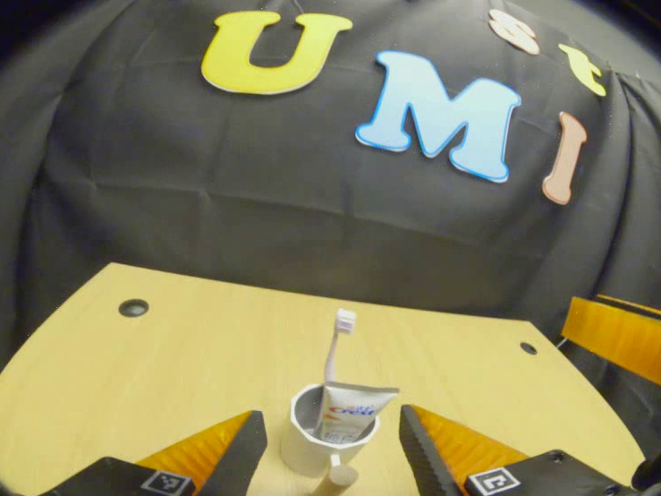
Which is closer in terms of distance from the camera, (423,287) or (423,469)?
(423,469)

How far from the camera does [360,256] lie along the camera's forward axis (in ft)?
2.249

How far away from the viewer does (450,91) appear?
1.818 feet

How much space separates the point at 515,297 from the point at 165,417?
88.3cm

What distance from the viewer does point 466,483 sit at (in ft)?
0.168

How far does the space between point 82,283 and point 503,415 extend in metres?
1.116

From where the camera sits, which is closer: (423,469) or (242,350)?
(423,469)

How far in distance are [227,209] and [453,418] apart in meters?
0.641

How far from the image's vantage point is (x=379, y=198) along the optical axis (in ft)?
2.092

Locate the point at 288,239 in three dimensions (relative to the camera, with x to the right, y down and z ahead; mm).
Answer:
(-96, -23, 654)

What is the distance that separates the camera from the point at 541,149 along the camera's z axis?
1.812 ft

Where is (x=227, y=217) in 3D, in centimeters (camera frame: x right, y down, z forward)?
(-23.3, -8.5, 62.3)

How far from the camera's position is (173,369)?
0.333 meters

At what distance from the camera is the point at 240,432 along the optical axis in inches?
3.86

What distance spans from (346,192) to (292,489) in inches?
24.17

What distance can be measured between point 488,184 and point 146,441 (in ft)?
2.825

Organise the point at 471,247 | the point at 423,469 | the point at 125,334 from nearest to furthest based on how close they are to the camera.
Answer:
1. the point at 423,469
2. the point at 125,334
3. the point at 471,247

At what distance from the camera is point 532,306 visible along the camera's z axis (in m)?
0.674

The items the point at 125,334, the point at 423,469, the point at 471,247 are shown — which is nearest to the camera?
the point at 423,469

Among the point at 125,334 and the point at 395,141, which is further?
the point at 395,141

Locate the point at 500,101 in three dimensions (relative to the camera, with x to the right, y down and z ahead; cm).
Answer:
(42.8, -44.6, 55.0)

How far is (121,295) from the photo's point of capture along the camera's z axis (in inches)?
18.30

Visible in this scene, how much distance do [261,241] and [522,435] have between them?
699 mm
